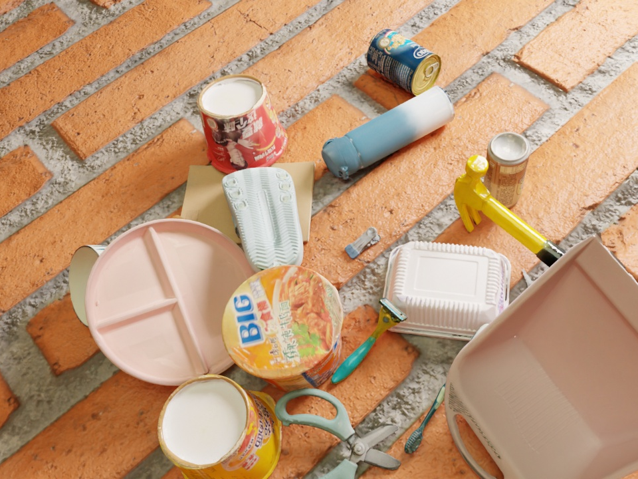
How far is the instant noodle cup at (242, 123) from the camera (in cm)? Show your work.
Edge pixels: (232, 74), (251, 167)
Real size across the line of sight ≈ 15.2 cm
Apparent size = √((251 - 232)² + (167 - 74)²) = 95 px
Focal length ≈ 610 px
Distance = focal length × real size / apparent size = 610 × 15.2 / 95 = 97.6 cm
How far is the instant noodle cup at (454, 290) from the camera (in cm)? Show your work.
Edge pixels: (383, 293), (509, 293)
Real size across the line of sight ≈ 17.2 cm
Apparent size = 509 - 383 = 126 px
Distance = focal length × real size / apparent size = 610 × 17.2 / 126 = 83.3 cm
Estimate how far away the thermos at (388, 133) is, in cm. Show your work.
Edge pixels: (326, 166), (450, 99)
Real size across the line of sight ≈ 22.5 cm
Apparent size = √((450 - 326)² + (166 - 99)²) = 141 px
Distance = focal length × real size / apparent size = 610 × 22.5 / 141 = 97.3 cm
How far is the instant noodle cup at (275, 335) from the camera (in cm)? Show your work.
Edge pixels: (284, 265), (284, 390)
Real size across the line of sight ≈ 16.2 cm
Apparent size = 390 - 265 = 125 px
Distance = focal length × real size / apparent size = 610 × 16.2 / 125 = 79.1 cm
